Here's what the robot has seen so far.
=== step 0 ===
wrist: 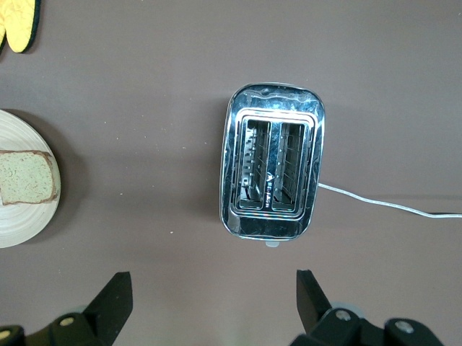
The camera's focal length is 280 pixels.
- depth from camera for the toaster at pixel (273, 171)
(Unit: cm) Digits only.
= 43.5
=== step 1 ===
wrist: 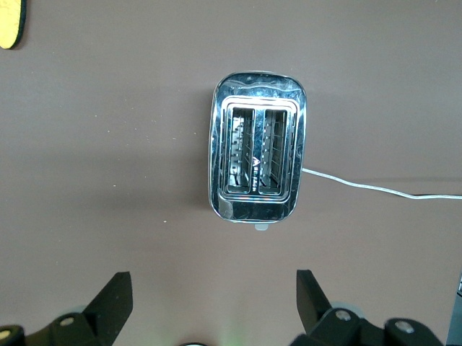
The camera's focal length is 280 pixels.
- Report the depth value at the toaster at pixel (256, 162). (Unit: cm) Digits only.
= 45.9
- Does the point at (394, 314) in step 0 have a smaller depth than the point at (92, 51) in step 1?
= no
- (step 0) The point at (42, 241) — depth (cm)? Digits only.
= 63.7
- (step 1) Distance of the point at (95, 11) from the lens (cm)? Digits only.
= 56.8
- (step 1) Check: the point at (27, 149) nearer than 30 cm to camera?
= no
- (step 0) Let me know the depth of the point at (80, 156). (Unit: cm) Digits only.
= 60.6
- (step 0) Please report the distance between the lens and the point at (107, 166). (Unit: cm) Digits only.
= 61.0
